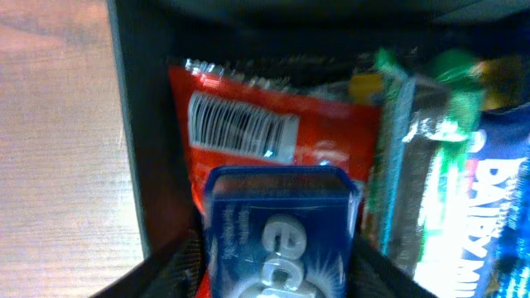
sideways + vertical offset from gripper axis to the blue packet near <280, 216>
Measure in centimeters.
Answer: 0.5 centimeters to the right, 2.1 centimeters up
